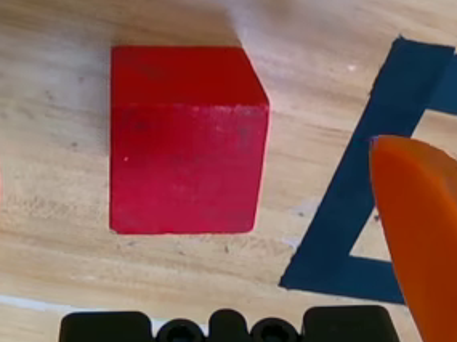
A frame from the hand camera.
0.078m of clearance, enough for the red cube near (188,140)? Reply YES or NO.

YES

